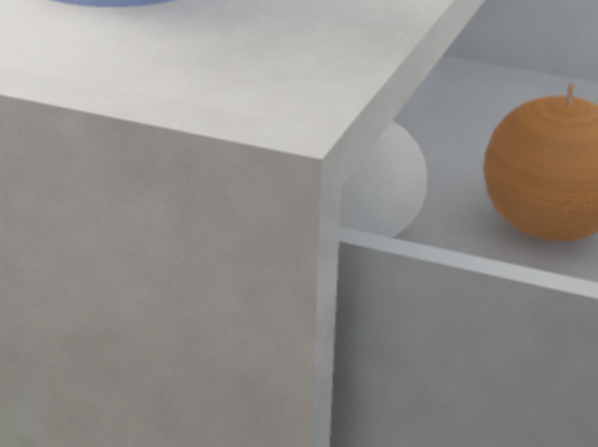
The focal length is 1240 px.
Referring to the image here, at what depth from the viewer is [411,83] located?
39.9 cm

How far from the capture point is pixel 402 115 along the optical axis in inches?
25.95

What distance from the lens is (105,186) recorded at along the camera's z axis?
357mm

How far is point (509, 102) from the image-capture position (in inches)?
26.62

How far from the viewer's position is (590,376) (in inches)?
14.12

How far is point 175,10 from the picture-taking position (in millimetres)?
416
